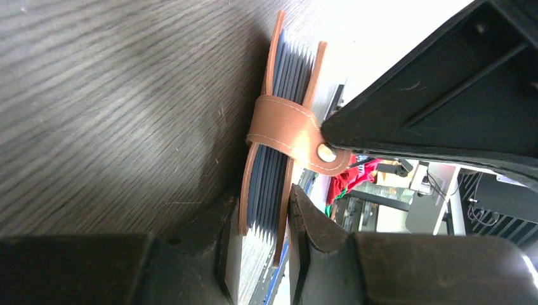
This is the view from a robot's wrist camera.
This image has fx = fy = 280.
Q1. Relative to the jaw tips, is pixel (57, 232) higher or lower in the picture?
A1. Lower

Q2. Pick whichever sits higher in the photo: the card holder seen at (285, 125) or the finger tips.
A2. The card holder seen at (285, 125)

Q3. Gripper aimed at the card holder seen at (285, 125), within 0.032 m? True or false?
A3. False

